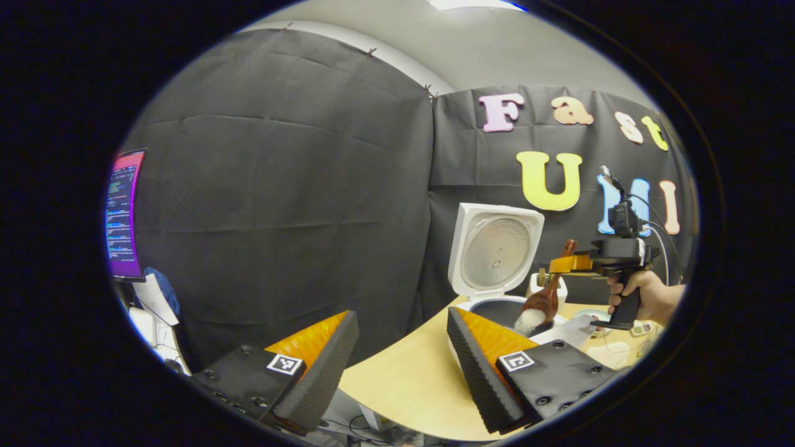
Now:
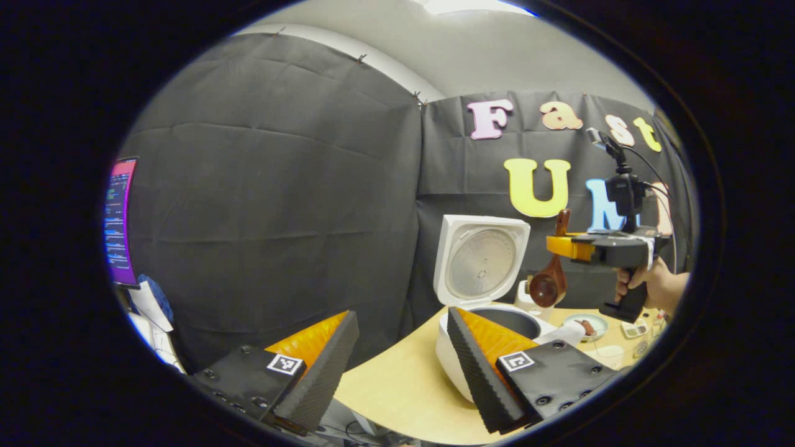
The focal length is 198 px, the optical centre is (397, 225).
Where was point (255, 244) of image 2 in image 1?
[267, 234]
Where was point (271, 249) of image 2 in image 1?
[283, 238]
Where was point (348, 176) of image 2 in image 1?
[361, 167]
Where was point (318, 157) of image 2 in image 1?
[331, 147]
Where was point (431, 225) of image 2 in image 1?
[444, 215]
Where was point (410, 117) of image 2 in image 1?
[421, 109]
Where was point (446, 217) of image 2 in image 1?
[462, 205]
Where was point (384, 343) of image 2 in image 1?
[394, 335]
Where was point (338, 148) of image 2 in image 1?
[351, 139]
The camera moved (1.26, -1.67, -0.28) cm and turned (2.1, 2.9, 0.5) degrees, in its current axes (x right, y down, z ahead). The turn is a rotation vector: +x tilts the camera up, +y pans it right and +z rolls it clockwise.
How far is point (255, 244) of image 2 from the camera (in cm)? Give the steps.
Match in image 1: (267, 234)
Lens distortion: too large to triangulate
Depth by eye ≈ 54.1 cm
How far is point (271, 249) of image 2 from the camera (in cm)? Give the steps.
Match in image 1: (283, 238)
Lens distortion: too large to triangulate
Depth by eye ≈ 58.7 cm
